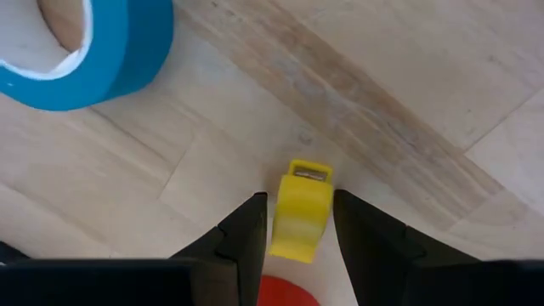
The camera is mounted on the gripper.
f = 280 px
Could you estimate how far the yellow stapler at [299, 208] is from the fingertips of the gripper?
1.5 cm
